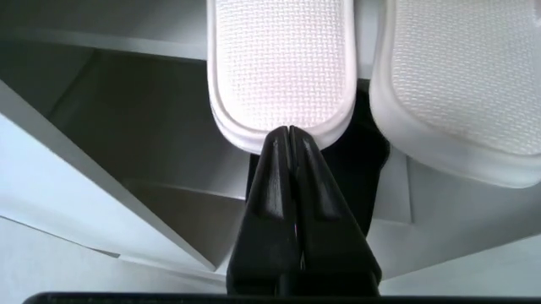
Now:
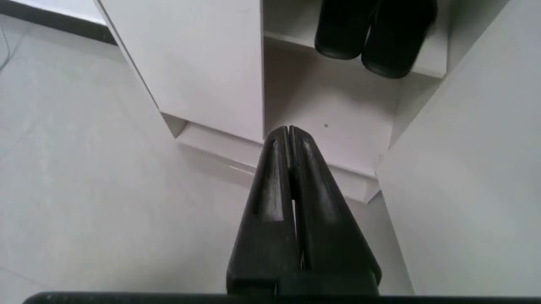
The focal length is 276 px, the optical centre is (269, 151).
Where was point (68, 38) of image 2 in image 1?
out of view
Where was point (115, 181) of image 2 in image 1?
out of view
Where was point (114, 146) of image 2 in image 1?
[53, 266]
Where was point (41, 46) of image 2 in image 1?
out of view
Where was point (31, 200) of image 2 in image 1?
out of view
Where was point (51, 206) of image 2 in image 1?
out of view
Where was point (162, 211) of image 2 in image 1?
out of view
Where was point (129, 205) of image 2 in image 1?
out of view
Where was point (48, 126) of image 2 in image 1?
out of view
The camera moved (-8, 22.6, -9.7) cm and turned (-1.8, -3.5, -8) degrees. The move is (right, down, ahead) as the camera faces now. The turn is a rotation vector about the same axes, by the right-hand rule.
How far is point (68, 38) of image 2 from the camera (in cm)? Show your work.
In image 1: out of view, so can't triangulate
Depth by eye ≈ 109.8 cm
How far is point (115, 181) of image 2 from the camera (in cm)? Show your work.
In image 1: out of view, so can't triangulate
Depth by eye ≈ 83.3 cm
